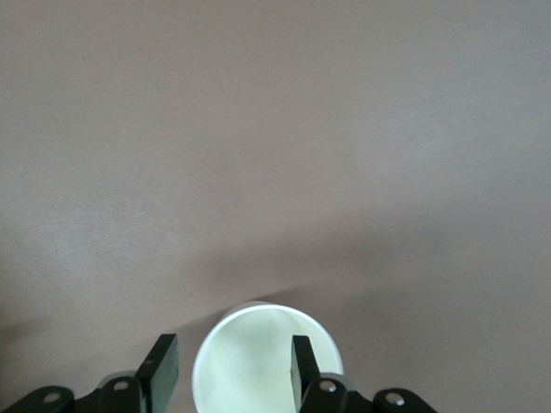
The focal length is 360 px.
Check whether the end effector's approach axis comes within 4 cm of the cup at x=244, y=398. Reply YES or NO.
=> NO.
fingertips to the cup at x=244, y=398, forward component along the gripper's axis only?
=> 0.068 m.
